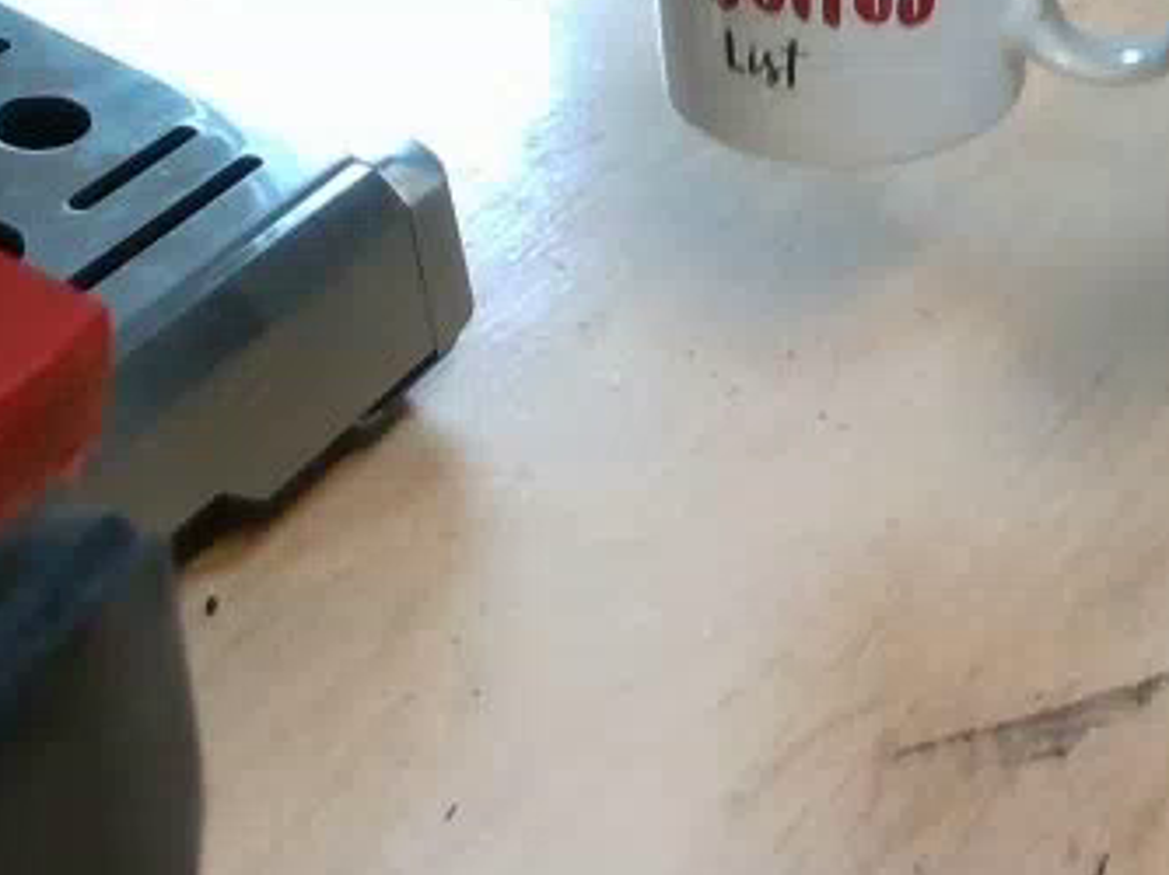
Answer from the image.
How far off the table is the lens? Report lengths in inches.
12.4 inches
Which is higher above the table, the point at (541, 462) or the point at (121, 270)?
the point at (121, 270)
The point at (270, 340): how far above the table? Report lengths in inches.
1.9 inches
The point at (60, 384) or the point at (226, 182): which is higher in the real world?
the point at (60, 384)
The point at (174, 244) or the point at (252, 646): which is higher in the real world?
the point at (174, 244)
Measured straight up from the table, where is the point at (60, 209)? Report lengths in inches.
2.3 inches
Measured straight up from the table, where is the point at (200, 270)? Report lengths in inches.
2.3 inches
